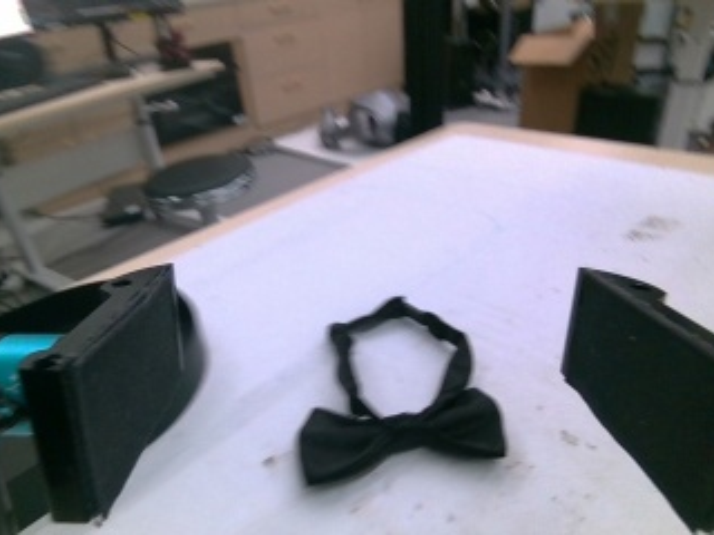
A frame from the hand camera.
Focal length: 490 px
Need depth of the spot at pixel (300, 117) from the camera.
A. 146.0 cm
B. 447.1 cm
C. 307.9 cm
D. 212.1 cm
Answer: C
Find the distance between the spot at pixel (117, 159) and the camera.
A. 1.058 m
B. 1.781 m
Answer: B
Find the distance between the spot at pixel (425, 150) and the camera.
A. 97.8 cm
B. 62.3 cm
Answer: B
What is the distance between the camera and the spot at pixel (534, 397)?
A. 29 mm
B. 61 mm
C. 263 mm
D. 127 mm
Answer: C
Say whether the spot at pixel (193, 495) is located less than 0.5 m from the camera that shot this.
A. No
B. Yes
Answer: B
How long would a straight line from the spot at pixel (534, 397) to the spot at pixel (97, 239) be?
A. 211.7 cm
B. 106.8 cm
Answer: A
